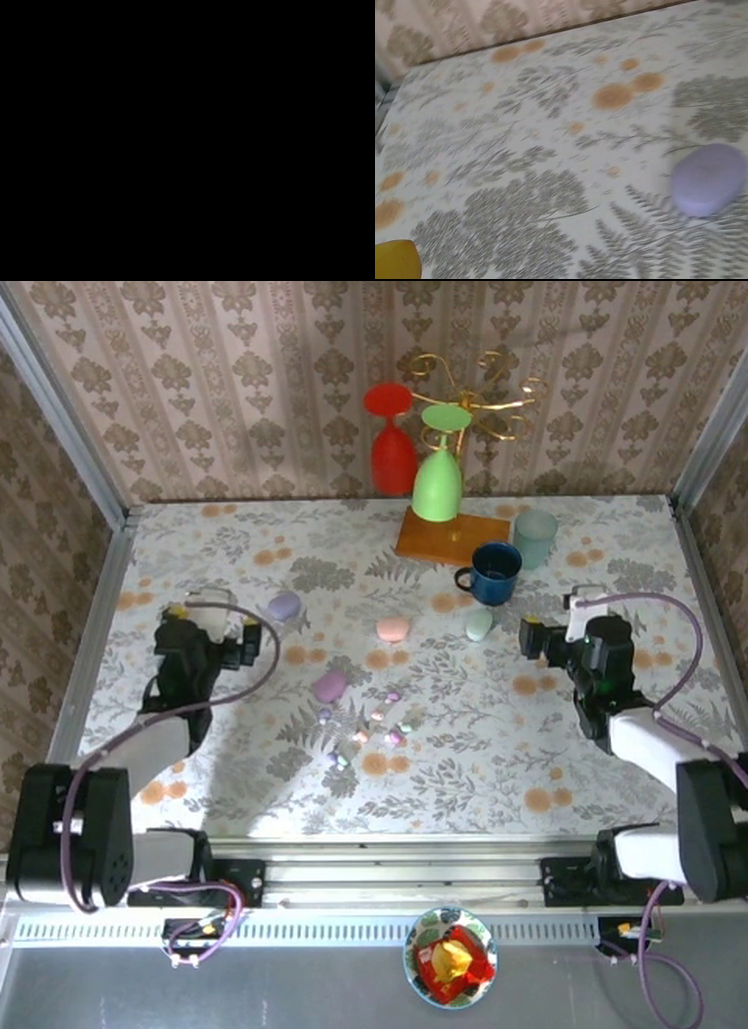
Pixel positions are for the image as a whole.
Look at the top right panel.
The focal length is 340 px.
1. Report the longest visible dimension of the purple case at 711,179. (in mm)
61
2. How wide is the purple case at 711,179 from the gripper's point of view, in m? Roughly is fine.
0.04
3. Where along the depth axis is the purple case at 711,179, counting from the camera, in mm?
229
